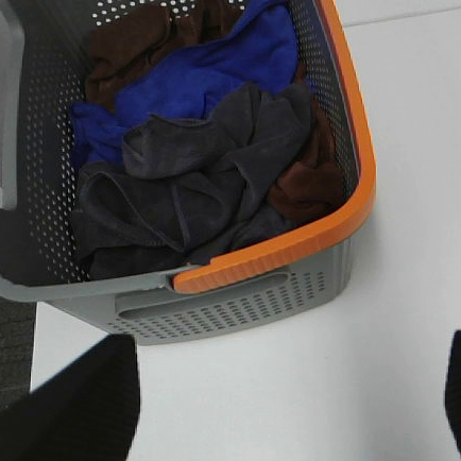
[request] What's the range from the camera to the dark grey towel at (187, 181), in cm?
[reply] 46.5 cm
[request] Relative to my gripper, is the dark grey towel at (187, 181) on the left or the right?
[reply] Left
